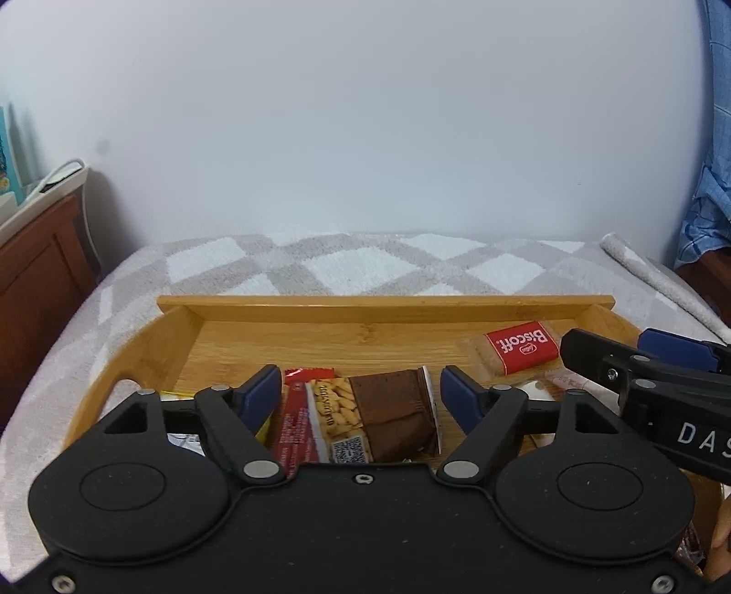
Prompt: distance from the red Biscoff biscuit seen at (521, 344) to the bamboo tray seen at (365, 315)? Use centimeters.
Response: ~11.1 centimeters

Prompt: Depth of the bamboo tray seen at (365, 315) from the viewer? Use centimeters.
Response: ~23.9 centimeters

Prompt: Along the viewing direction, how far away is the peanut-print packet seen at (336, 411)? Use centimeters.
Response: ~16.2 centimeters

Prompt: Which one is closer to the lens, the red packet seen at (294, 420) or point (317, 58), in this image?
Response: the red packet seen at (294, 420)

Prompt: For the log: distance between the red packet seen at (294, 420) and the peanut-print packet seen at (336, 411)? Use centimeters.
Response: ~2.2 centimeters

